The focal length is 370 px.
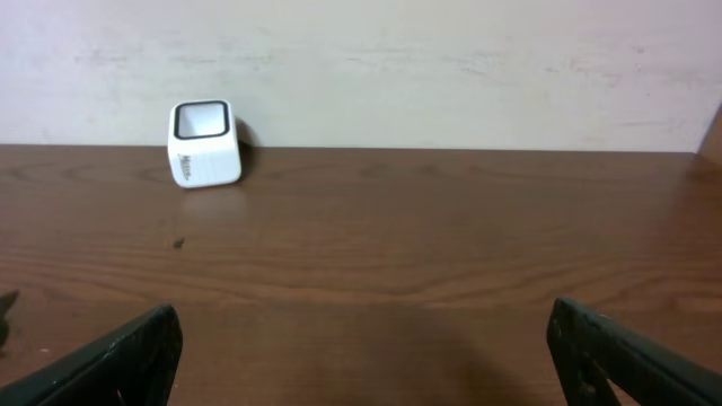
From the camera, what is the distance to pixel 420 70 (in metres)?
0.547

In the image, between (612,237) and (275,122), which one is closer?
(612,237)

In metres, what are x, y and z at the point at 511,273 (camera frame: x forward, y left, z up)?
(0.356, -0.150, -0.070)

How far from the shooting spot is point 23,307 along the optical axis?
31.4cm

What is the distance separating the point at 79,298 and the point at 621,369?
397mm

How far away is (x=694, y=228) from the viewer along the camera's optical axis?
0.424 meters

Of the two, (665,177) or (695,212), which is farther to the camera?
(665,177)

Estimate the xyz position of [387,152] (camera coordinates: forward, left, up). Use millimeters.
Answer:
(603, -49, 80)

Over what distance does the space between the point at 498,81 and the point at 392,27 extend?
181 mm

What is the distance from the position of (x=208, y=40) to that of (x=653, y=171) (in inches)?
27.29

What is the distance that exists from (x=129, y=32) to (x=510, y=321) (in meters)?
0.618

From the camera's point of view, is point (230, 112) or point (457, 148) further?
point (457, 148)

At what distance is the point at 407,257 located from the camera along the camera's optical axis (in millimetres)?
377

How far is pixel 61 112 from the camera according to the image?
0.592 m

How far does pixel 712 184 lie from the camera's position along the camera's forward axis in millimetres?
517

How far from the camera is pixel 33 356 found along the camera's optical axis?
274 millimetres

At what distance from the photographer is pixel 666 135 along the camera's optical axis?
593 millimetres
